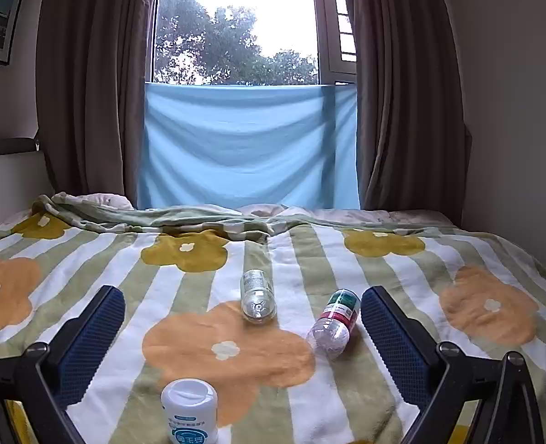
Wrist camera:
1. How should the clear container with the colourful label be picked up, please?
Gently, around its middle.
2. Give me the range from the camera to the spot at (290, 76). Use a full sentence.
The depth at the spot at (290, 76) is 122.6 centimeters.
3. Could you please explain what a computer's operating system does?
It manages the computer's hardware and lets other programs run.
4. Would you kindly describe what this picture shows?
A dark two-fingered gripper faces a patterned fabric surface holding a few small containers, with dark curtains and a window behind.
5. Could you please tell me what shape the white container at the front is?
It is roughly cylindrical, with a rounded top edge.
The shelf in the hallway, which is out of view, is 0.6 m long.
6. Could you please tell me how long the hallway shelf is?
The hallway shelf is 0.6 m long.
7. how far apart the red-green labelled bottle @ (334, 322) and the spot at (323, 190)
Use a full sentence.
The red-green labelled bottle @ (334, 322) and the spot at (323, 190) are 103.6 centimeters apart.
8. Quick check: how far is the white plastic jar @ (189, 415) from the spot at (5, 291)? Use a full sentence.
The distance from the white plastic jar @ (189, 415) to the spot at (5, 291) is 52.8 centimeters.
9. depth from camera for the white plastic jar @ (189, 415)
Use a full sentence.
The distance from the camera to the white plastic jar @ (189, 415) is 21.9 centimeters.
